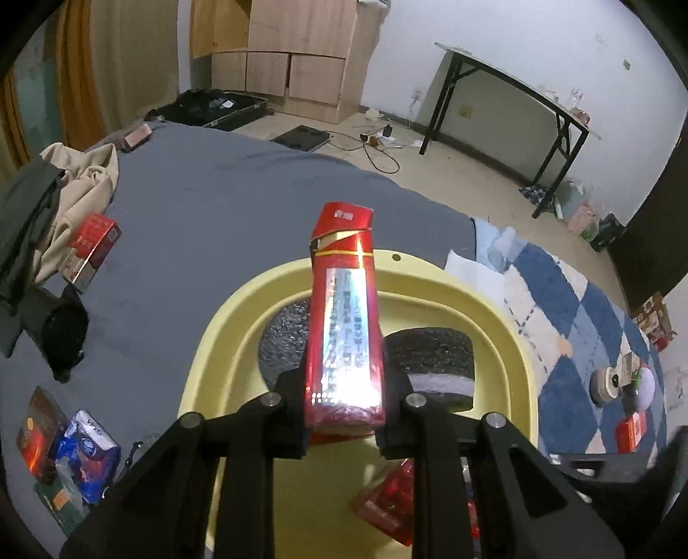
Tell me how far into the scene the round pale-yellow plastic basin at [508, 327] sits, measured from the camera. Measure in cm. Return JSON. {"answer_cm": 19.0}
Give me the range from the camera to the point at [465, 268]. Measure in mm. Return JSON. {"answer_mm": 262}
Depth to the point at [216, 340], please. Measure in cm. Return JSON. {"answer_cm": 16.7}
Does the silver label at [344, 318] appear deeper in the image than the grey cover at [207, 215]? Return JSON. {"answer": false}
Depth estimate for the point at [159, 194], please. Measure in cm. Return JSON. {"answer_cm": 27.0}
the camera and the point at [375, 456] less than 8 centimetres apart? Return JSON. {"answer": false}
